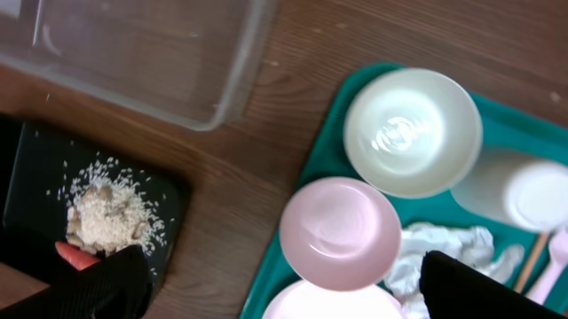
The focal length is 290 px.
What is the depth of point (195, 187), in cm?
35.6
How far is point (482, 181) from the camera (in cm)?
24.5
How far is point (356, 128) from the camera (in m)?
0.286
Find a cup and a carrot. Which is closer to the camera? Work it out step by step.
Cup: pixel (511, 190), depth ≈ 22.4 cm
Carrot: pixel (80, 258), depth ≈ 37.1 cm
Compare the depths: 22.4 < 37.1
Closer to the camera: cup
